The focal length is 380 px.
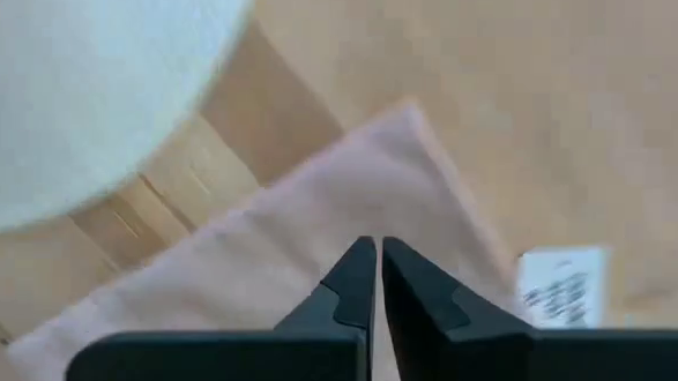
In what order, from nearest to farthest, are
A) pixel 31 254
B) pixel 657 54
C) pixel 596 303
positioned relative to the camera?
1. pixel 657 54
2. pixel 596 303
3. pixel 31 254

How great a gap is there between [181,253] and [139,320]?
0.048 meters

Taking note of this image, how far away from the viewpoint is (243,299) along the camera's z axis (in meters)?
0.186

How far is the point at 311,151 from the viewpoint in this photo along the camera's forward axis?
0.163 metres

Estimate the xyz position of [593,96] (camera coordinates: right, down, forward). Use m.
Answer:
(0.101, -0.037, 0.145)

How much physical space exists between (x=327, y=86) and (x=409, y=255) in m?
0.090

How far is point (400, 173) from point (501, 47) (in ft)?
0.208

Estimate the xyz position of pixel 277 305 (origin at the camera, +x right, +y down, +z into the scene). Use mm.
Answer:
(-30, 56, 184)

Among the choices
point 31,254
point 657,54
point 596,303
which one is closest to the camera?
point 657,54

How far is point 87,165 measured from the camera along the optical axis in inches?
6.88

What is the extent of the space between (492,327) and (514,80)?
0.390 ft

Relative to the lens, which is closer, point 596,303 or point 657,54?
point 657,54

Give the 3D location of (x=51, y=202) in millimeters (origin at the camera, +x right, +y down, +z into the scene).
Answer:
(-138, 6, 182)

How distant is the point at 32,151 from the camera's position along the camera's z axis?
175mm

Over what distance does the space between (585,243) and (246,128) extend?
0.513 feet

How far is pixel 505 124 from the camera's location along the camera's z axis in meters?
0.151

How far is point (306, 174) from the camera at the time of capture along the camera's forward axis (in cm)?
16.6

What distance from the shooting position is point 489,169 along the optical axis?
0.157m

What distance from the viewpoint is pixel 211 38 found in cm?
15.4

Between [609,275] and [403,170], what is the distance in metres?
0.105

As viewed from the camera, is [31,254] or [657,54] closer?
[657,54]

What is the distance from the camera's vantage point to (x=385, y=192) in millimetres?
164
